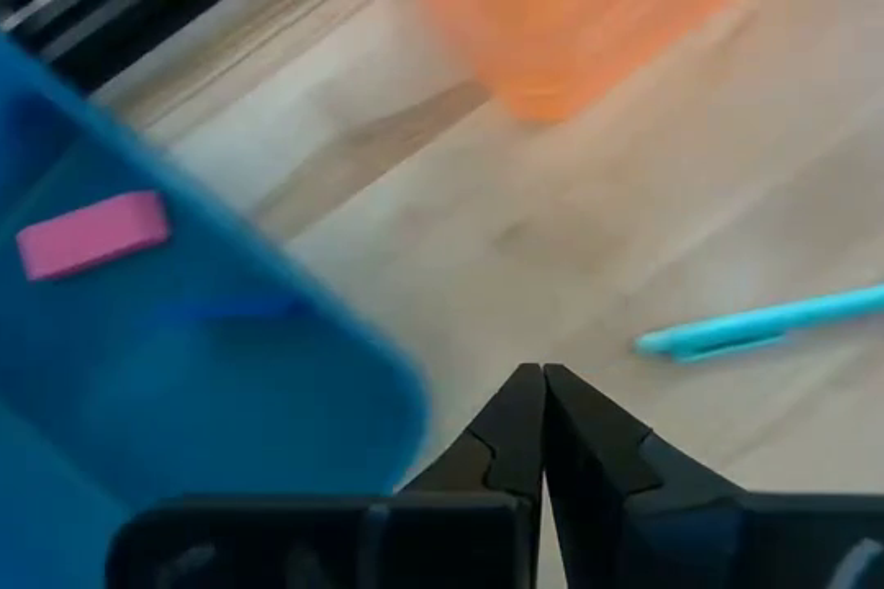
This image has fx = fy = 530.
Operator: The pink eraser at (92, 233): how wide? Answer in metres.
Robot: 0.020 m
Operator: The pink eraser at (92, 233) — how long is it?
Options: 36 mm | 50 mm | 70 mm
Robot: 50 mm
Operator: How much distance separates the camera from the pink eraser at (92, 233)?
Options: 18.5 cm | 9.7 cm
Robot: 18.5 cm
